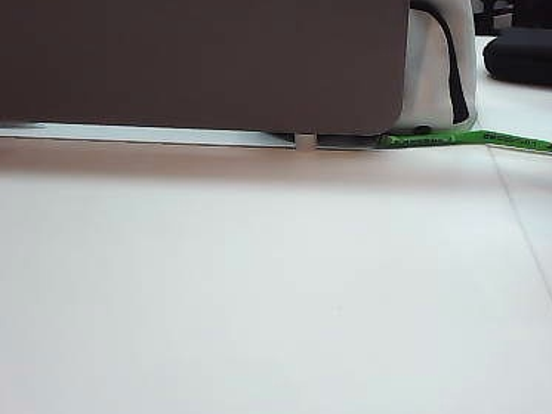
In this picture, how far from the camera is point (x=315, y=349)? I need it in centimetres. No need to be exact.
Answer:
roughly 40 centimetres
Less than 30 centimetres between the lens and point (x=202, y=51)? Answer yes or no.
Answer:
no
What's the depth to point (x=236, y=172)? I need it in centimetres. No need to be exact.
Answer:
roughly 67 centimetres
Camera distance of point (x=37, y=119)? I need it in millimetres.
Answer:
roughly 745 millimetres
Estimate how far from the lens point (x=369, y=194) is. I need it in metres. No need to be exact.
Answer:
roughly 0.62 metres
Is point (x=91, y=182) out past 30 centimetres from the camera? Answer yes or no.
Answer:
yes
